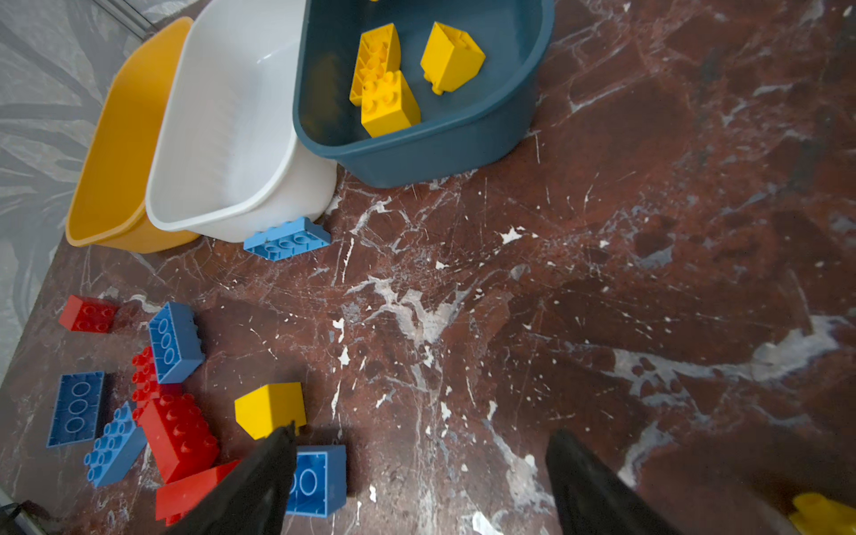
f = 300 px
Operator: Pushing the yellow brick at (269, 407) leftward: does that bring it nearer the image centre?
Robot: no
Operator: If you extend the line from the blue brick at (76, 409) through the yellow brick at (269, 407) beyond the yellow brick at (269, 407), does it keep heading left or right horizontally?
Robot: right
